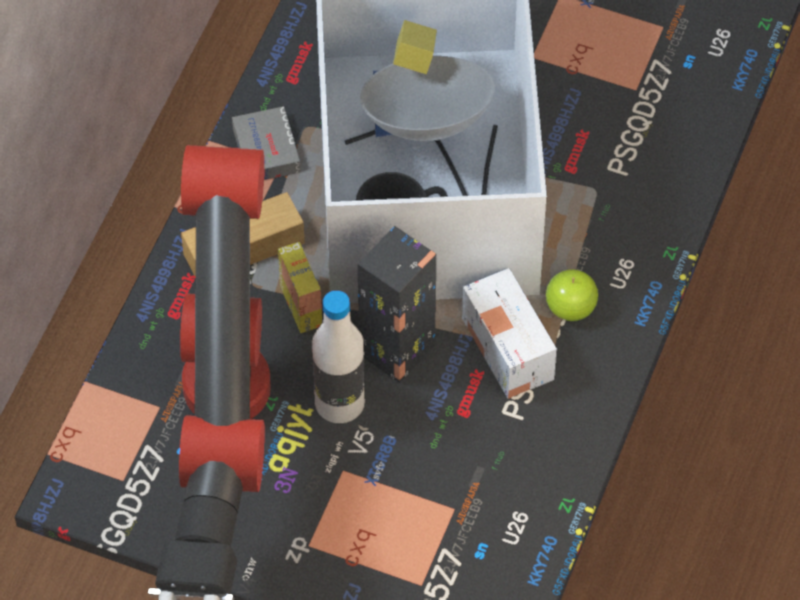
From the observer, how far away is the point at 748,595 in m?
4.409

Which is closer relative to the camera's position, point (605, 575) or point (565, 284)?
point (565, 284)

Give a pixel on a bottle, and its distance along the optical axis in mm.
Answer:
(338, 362), 3722 mm

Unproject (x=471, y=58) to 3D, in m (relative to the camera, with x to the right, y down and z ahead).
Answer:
(0.093, -0.314, 4.124)

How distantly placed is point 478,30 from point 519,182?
0.217 m

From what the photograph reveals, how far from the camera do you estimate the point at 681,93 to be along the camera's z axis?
4.099 m

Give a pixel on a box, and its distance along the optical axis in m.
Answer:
(269,138), 4.029 m

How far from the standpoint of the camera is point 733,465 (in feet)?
14.822

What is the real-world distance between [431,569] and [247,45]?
1399 millimetres

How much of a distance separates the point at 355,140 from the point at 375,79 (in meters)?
0.110

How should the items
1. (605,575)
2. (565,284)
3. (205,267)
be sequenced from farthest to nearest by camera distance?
1. (605,575)
2. (565,284)
3. (205,267)

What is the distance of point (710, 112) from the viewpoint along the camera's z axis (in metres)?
4.083

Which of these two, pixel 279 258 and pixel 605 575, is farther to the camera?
pixel 605 575

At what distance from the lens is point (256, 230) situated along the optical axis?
3928 mm

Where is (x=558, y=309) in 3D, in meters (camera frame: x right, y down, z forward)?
(0.194, 0.012, 3.882)

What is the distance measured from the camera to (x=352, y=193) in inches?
158.00

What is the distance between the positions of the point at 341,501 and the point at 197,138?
45.90 inches

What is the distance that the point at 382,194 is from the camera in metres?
3.931

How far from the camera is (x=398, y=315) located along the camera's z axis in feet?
12.259
